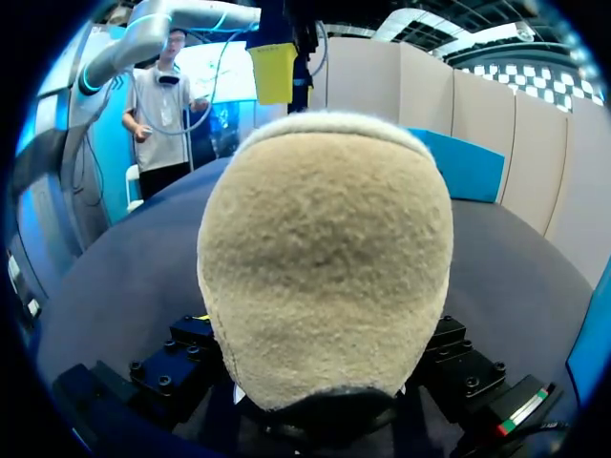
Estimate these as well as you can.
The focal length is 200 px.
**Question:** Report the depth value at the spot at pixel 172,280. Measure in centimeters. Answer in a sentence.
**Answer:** The spot at pixel 172,280 sits 15.5 centimeters from the camera.

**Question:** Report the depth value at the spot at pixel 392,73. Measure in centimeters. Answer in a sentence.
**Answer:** The spot at pixel 392,73 sits 128.3 centimeters from the camera.

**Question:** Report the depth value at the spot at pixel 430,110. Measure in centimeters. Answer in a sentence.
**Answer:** The spot at pixel 430,110 sits 148.3 centimeters from the camera.

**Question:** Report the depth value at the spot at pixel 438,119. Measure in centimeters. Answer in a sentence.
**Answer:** The spot at pixel 438,119 sits 155.8 centimeters from the camera.

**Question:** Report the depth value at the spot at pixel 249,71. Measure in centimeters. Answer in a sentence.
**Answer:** The spot at pixel 249,71 sits 129.3 centimeters from the camera.

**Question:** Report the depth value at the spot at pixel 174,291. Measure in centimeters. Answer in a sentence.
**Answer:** The spot at pixel 174,291 sits 14.3 centimeters from the camera.

